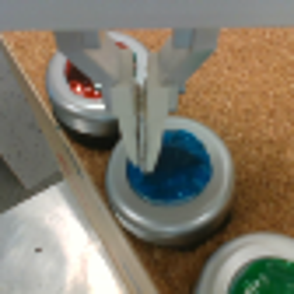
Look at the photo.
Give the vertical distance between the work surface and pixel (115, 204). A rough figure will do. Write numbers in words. twenty-five millimetres
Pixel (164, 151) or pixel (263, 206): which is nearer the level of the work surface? pixel (263, 206)
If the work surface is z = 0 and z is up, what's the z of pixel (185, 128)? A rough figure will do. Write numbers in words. thirty-five millimetres
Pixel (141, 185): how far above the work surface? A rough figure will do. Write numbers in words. thirty-nine millimetres
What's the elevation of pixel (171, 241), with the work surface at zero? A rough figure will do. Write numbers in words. twenty-one millimetres
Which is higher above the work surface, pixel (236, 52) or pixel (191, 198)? pixel (191, 198)
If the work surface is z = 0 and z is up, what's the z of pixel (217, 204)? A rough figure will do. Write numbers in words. thirty-five millimetres
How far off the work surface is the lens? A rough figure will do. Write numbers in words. two hundred three millimetres
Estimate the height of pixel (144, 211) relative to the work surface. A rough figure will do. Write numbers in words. thirty-three millimetres
